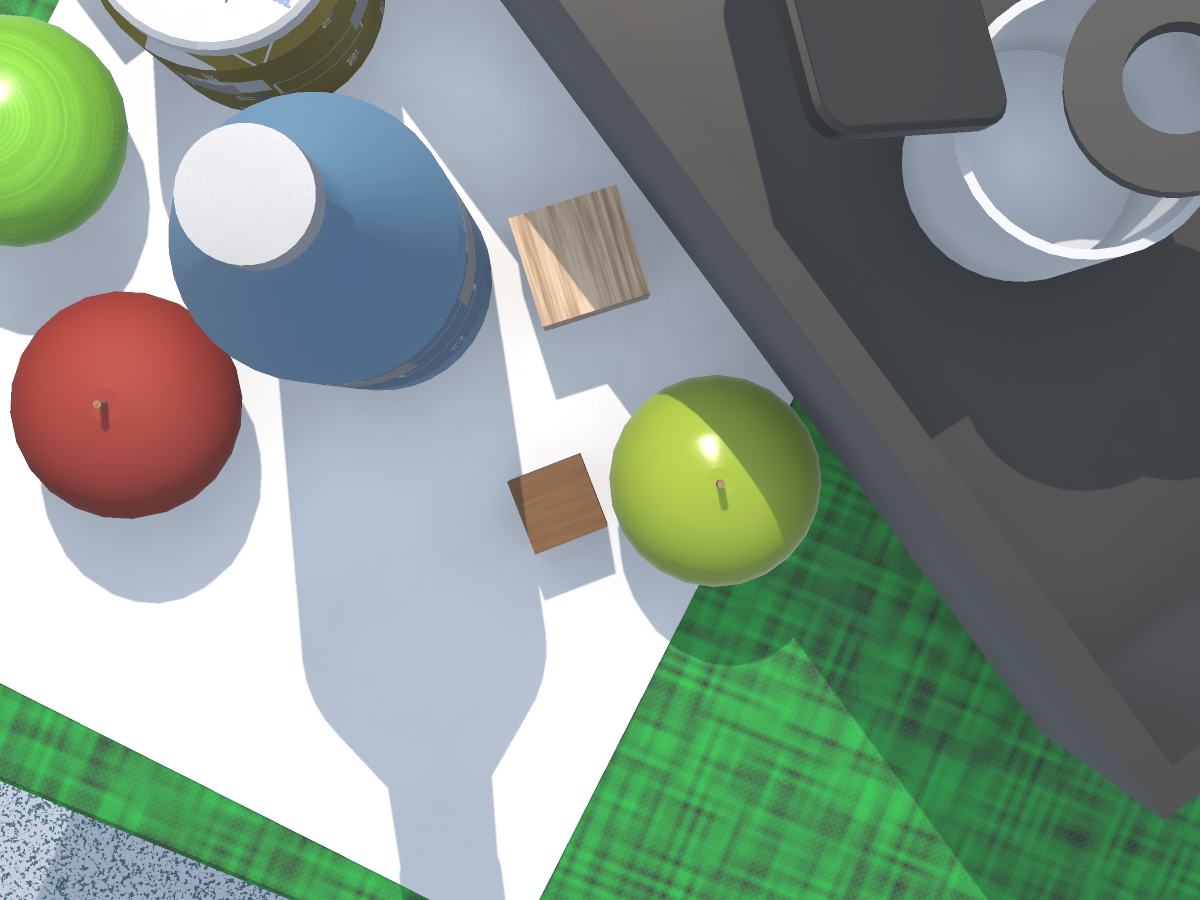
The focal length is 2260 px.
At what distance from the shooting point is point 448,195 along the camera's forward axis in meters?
0.589

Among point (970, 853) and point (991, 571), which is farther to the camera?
point (970, 853)

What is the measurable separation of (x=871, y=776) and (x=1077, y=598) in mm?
94

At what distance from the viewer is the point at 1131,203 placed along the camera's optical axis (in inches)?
29.91

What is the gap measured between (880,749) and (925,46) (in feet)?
0.847

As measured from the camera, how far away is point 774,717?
2.562 feet

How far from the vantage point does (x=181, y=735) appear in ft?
2.558

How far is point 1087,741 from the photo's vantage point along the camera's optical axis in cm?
65.5

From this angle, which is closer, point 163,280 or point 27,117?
point 27,117

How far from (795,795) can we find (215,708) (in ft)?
0.664

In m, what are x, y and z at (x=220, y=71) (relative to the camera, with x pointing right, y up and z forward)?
(-0.114, 0.113, 0.677)

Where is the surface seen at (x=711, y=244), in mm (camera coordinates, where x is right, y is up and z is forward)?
(33, 62, 677)

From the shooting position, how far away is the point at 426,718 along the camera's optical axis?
2.558 ft

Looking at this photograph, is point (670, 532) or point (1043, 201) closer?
point (670, 532)

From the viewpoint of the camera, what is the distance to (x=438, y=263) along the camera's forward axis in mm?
583

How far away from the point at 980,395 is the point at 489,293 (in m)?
0.172

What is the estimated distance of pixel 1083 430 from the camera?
775mm
